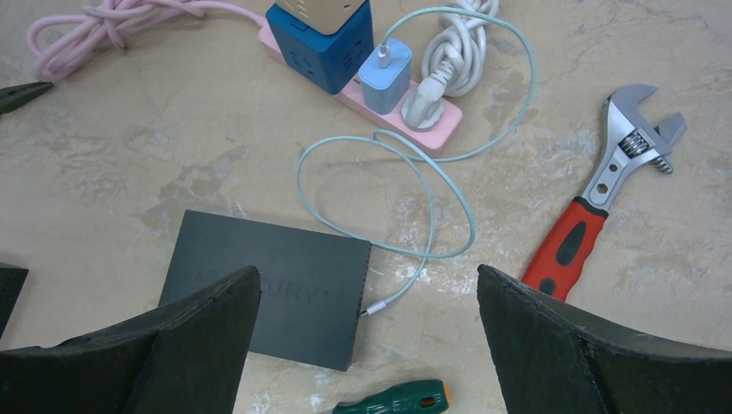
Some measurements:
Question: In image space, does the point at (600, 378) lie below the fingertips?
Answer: yes

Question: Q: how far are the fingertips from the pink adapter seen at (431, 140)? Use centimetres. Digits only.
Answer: 18.8

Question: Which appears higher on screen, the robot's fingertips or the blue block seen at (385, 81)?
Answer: the blue block seen at (385, 81)

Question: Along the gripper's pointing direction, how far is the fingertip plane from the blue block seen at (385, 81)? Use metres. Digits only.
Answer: 0.177

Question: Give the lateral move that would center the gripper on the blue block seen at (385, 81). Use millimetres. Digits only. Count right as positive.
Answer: 11

